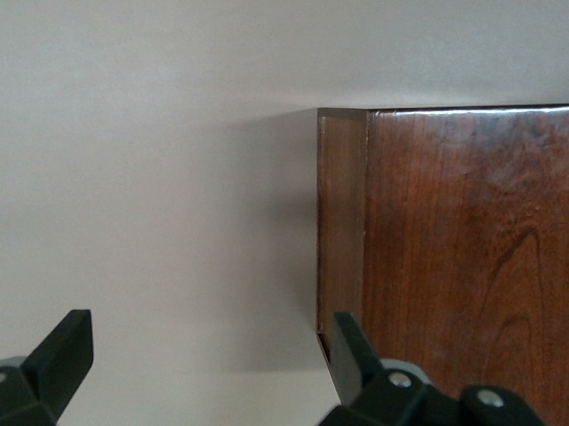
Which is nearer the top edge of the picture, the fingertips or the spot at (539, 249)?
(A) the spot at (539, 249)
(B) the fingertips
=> (A)
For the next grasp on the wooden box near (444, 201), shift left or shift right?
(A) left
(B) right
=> (B)
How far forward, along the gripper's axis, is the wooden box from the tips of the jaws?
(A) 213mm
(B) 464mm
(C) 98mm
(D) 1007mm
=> (A)
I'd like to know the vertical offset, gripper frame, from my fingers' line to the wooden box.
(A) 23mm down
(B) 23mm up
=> (B)
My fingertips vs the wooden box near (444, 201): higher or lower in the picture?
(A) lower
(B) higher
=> (A)
